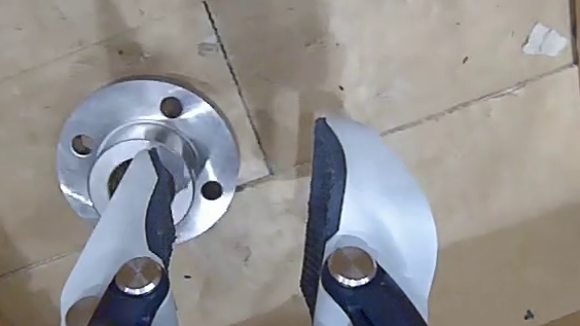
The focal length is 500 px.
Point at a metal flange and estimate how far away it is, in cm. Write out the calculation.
Location: (131, 116)
Endpoints: (61, 135), (236, 175)
Apparent size = √((236 - 61)² + (175 - 135)²) = 180 px
Actual size ≈ 5.4 cm
Depth = focal length · actual size / apparent size = 500 · 5.4 / 180 = 15.0 cm
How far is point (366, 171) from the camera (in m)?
0.10
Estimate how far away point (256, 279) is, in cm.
18.3
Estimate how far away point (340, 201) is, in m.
0.10
